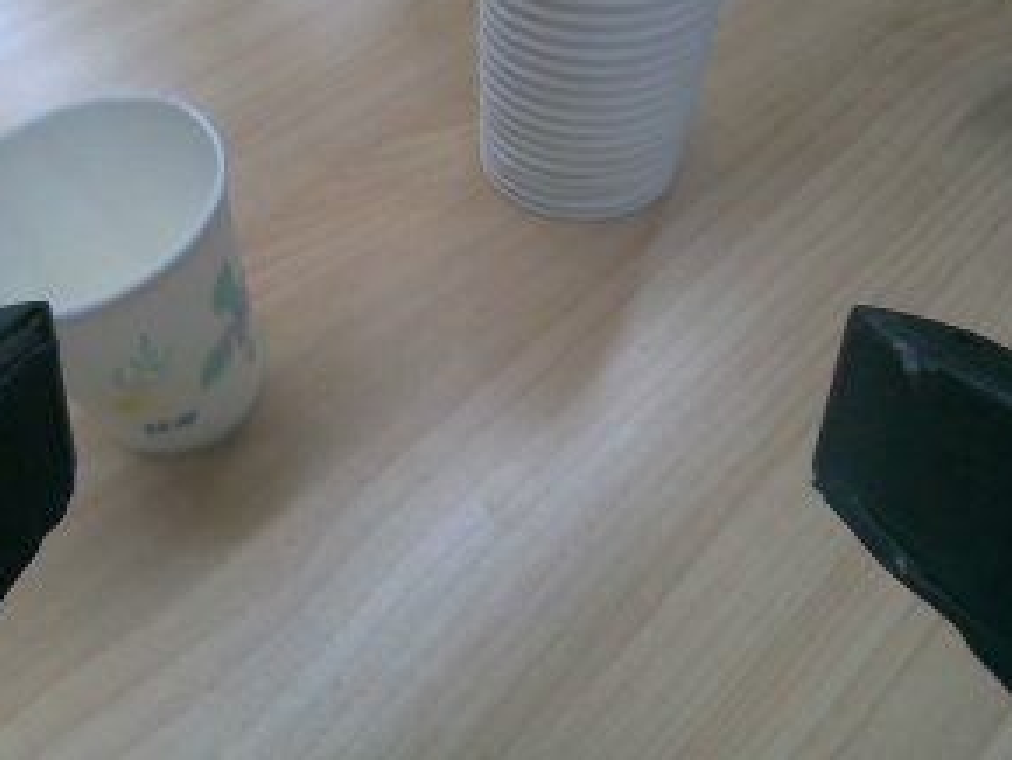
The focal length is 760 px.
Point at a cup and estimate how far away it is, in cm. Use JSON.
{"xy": [78, 215], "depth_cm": 21.4}
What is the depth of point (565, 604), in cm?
19.0
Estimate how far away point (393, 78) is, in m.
0.32
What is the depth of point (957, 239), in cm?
24.7
